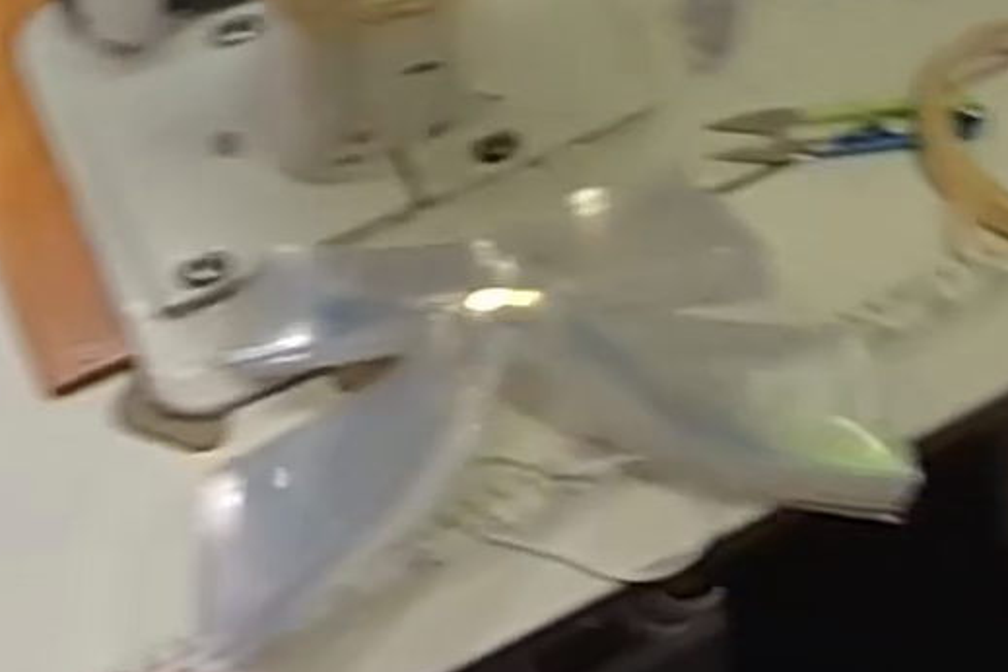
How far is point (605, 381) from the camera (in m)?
0.46
